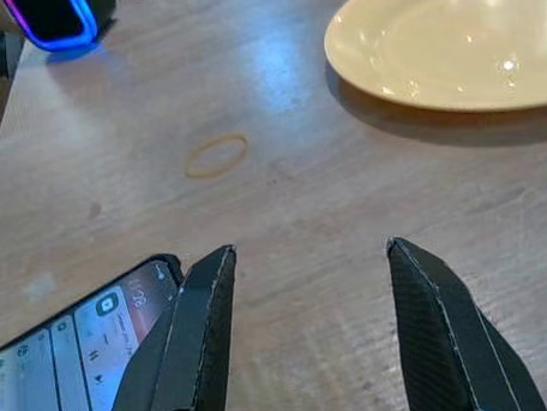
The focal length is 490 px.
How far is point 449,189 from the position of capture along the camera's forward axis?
0.233 meters

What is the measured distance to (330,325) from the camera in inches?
7.83

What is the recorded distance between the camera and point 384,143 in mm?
270

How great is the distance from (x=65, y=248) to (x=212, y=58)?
0.205m

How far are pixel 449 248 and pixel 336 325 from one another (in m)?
0.059

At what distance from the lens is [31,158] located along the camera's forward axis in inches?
14.67

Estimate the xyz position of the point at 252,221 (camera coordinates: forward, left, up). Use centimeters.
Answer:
(25.2, 1.1, -0.8)

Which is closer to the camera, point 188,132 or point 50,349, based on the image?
point 50,349

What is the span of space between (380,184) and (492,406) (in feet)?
0.611

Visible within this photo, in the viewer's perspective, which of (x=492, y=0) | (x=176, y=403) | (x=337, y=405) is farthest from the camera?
(x=492, y=0)

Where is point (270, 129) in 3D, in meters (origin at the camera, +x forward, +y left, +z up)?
(0.308, 0.002, 0.048)

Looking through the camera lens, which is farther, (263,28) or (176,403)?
(263,28)

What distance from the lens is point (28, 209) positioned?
12.69 inches

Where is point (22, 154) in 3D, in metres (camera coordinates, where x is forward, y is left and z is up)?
(0.381, 0.196, 0.040)

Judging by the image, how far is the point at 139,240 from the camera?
26.8cm

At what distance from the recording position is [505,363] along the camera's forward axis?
7.2 centimetres

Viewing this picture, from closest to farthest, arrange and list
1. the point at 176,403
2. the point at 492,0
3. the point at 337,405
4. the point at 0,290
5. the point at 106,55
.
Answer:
the point at 176,403
the point at 337,405
the point at 0,290
the point at 492,0
the point at 106,55

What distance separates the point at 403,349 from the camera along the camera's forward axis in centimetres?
9.4

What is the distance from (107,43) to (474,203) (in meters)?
0.412

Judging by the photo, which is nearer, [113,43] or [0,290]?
[0,290]

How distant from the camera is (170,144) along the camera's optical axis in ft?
1.074

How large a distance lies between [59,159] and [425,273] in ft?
1.085

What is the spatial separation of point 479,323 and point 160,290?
0.544ft
